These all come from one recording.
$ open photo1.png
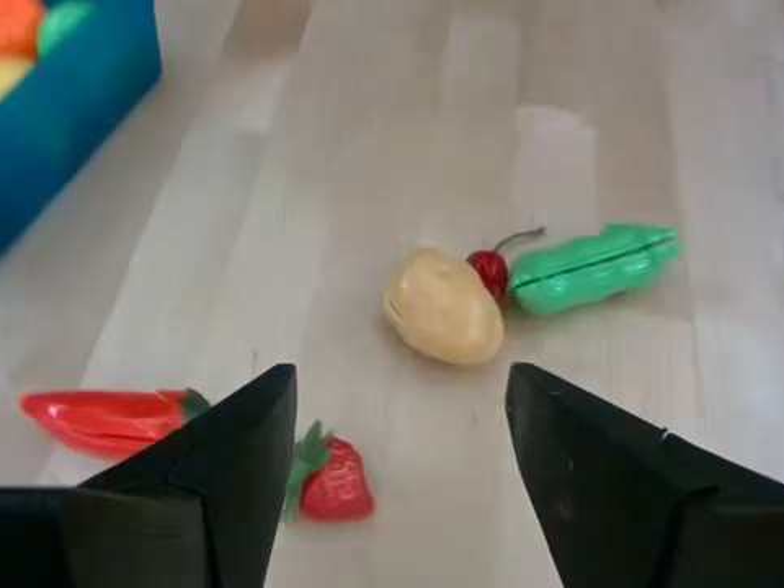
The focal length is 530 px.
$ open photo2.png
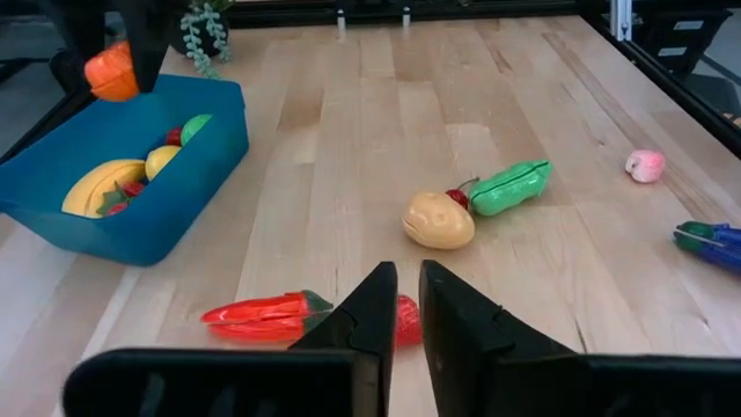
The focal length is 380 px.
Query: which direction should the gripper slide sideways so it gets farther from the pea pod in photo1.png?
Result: Left.
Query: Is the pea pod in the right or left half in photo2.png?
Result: Right.
